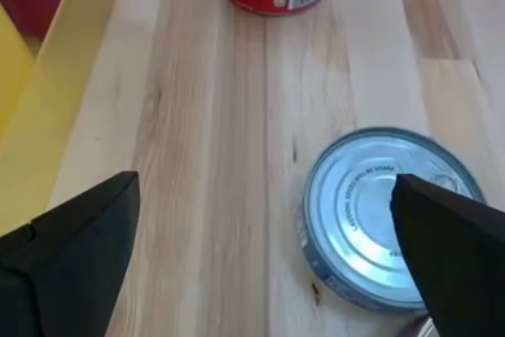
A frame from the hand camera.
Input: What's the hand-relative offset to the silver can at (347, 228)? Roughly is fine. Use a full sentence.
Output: In the tool frame, the silver can at (347, 228) is offset from the fingertips by 0.05 m to the right, 0.06 m down and 0.07 m forward.
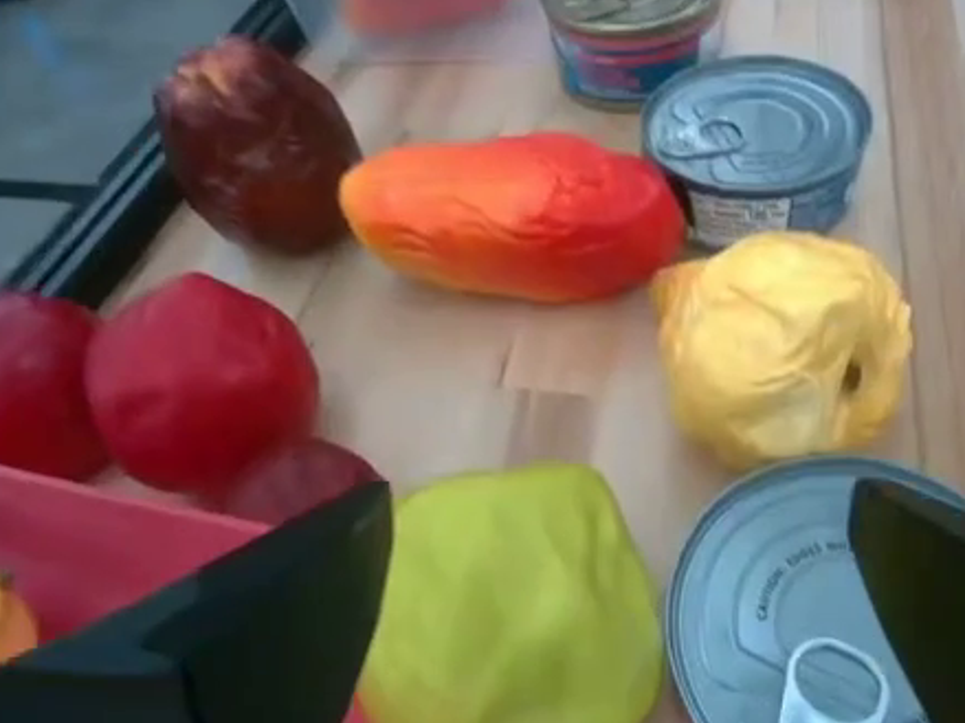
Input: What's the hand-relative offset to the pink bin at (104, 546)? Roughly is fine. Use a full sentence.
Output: In the tool frame, the pink bin is offset from the fingertips by 0.14 m to the left, 0.05 m down and 0.07 m forward.
